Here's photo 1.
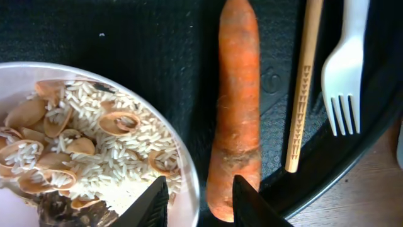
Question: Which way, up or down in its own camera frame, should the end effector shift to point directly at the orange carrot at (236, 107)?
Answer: Up.

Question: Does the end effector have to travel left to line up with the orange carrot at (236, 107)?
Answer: No.

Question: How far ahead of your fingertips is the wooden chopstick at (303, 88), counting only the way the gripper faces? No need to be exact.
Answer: ~5 centimetres.

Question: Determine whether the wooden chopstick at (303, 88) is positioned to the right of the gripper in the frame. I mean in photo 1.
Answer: Yes.

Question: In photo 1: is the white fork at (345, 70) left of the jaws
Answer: No.

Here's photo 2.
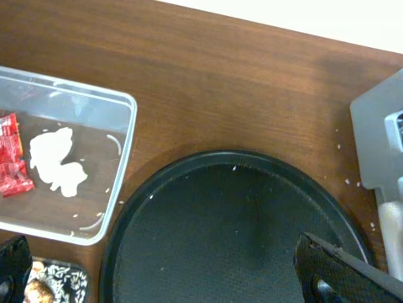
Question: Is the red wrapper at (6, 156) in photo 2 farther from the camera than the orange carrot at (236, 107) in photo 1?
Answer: Yes.

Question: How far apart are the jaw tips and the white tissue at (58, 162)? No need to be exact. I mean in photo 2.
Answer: ~33 centimetres.

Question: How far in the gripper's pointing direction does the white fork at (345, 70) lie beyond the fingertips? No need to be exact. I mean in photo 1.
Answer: ~5 centimetres.

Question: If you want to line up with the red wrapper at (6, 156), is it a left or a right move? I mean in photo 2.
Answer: Left.

